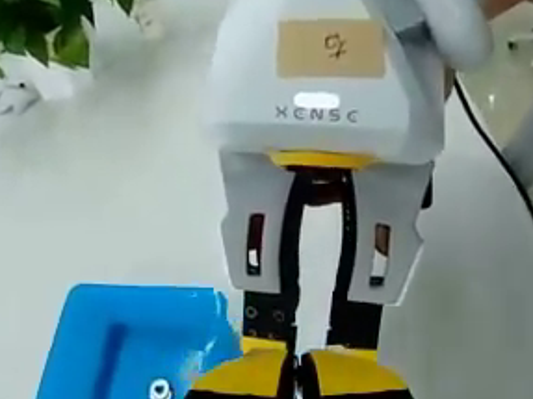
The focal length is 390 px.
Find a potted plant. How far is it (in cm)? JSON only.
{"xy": [25, 6], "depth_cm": 41.4}
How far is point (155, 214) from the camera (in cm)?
36.0
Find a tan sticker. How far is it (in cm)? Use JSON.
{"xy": [318, 47], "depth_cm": 9.3}
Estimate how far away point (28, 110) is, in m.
0.589
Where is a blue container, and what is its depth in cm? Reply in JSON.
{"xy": [125, 340], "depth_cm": 26.2}
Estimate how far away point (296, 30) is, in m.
0.095
